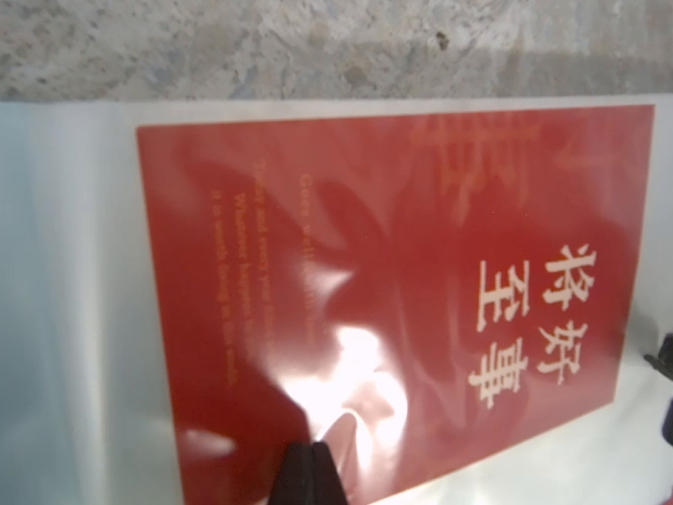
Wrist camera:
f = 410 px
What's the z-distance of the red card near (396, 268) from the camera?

~0.104 meters

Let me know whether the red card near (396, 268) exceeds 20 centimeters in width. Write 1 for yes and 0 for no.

0

